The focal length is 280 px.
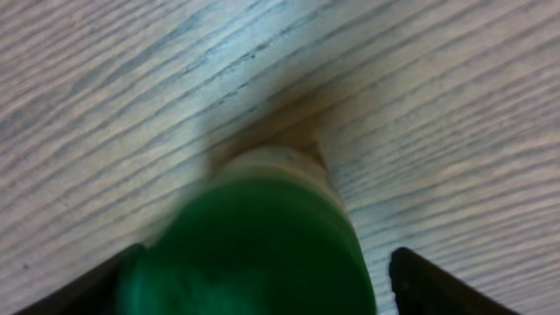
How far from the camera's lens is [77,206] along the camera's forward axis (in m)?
0.161

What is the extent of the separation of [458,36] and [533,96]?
49mm

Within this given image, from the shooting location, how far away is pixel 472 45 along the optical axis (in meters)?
0.131

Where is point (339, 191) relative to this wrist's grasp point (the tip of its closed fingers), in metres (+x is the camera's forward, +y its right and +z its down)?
(0.059, 0.034, -0.016)

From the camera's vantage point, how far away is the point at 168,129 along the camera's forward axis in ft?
0.483

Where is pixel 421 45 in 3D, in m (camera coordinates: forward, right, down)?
(0.132, 0.067, -0.052)

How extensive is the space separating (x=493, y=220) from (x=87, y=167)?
0.741 feet

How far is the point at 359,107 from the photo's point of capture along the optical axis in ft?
0.461

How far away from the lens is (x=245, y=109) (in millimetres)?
143

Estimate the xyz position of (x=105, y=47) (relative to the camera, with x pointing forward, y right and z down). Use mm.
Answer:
(137, -84, -53)

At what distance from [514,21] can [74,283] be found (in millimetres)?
191

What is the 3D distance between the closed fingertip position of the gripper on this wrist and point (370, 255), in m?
0.091

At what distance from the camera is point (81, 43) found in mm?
136

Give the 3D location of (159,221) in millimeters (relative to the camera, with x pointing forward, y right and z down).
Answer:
(162, -68, 38)

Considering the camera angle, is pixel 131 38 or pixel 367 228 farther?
pixel 367 228

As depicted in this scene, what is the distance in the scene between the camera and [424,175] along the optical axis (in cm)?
15.0

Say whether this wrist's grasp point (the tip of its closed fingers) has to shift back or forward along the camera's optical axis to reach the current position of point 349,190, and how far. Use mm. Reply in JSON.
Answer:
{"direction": "forward", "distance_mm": 59}

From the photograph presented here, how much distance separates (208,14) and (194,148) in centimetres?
6.5

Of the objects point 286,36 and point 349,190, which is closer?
point 286,36

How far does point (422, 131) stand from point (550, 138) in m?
0.065

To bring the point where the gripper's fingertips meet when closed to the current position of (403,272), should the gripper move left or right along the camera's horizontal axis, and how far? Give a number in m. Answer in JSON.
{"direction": "right", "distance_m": 0.039}

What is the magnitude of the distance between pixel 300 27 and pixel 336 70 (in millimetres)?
26

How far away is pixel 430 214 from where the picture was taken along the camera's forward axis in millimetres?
156

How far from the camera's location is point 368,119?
0.142 meters
